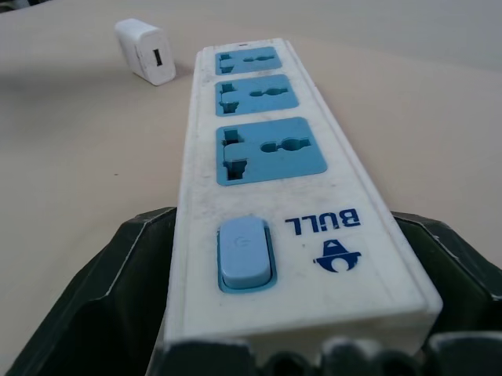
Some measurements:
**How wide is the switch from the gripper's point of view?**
1.0cm

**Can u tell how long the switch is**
1.6cm

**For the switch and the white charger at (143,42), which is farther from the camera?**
the white charger

